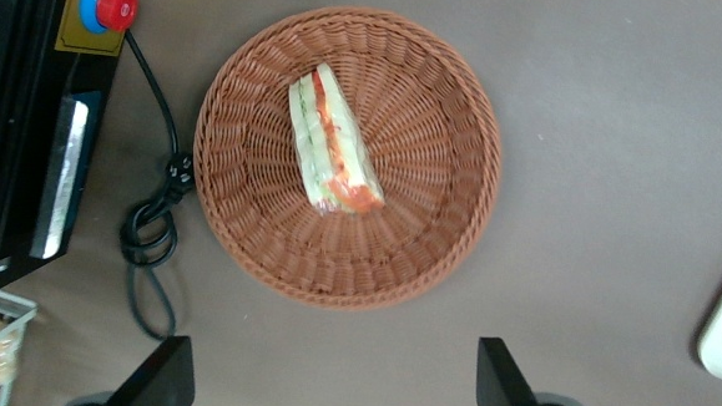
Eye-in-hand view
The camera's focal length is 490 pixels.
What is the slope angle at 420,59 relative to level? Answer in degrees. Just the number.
61
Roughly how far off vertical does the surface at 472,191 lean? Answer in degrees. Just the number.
27
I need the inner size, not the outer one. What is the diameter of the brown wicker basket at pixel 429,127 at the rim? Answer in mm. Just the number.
272
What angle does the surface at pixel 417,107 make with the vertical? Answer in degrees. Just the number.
82
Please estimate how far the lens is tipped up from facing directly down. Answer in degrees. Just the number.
14
